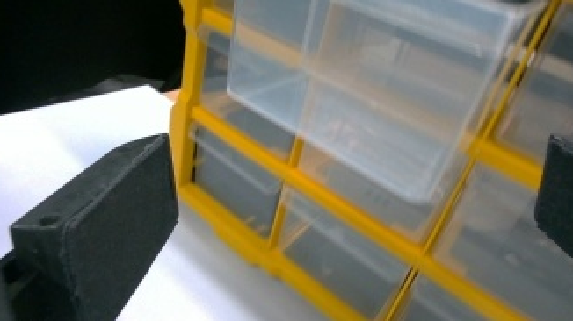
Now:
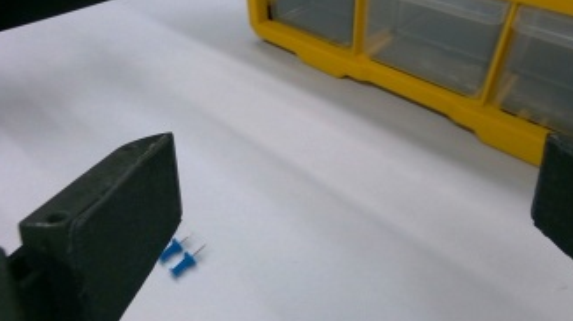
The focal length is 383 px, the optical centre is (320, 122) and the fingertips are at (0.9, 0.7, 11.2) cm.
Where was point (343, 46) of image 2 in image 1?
[261, 230]
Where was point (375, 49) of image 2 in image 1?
[289, 243]
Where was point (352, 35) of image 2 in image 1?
[269, 230]
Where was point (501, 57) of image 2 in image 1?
[398, 307]
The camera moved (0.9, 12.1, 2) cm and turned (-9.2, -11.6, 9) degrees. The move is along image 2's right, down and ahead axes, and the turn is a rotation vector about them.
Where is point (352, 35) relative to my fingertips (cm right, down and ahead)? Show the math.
Same point in image 1: (269, 230)
Lens distortion: small
Corrected for the turn = (269, 230) rotated by (9.2, 11.6, -9) degrees = (359, 166)
Disparity in y = 166 - 35 = 131 px
Pixels from centre = 166 - 122 = 44 px
Depth = (focal length * move down - pixels from centre * move ahead) / disparity = (383 * 12.1 - 44 * 2) / 131 = (4634.3 - 88) / 131 = 4546.3 / 131 = 34.7 cm
Right of the camera = (x - centre x) * depth / focal length = (352 - 320) * 34.7 / 383 = 2.9 cm
Down from the camera = (y - centre y) * depth / focal length = (35 - 122) * 34.7 / 383 = -7.9 cm
From the fingertips = (right, down, depth) - fingertips = (2.9, -7.9, 34.7) - (0.9, 0.7, 11.2) = (2.0, -8.6, 23.5) cm
Between the fingers? no
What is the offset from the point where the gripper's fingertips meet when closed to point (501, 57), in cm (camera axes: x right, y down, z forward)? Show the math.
Same point in image 1: (398, 307)
Lens distortion: small
Corrected for the turn = (398, 307) rotated by (9.2, 11.6, -9) degrees = (500, 226)
Disparity in y = 226 - 57 = 169 px
Pixels from centre = 226 - 122 = 104 px
Depth = (focal length * move down - pixels from centre * move ahead) / disparity = (383 * 12.1 - 104 * 2) / 169 = (4634.3 - 208) / 169 = 4426.3 / 169 = 26.2 cm
Right of the camera = (x - centre x) * depth / focal length = (501 - 320) * 26.2 / 383 = 12.4 cm
Down from the camera = (y - centre y) * depth / focal length = (57 - 122) * 26.2 / 383 = -4.4 cm
From the fingertips = (right, down, depth) - fingertips = (12.4, -4.4, 26.2) - (0.9, 0.7, 11.2) = (11.5, -5.1, 15.0) cm
Between the fingers? no
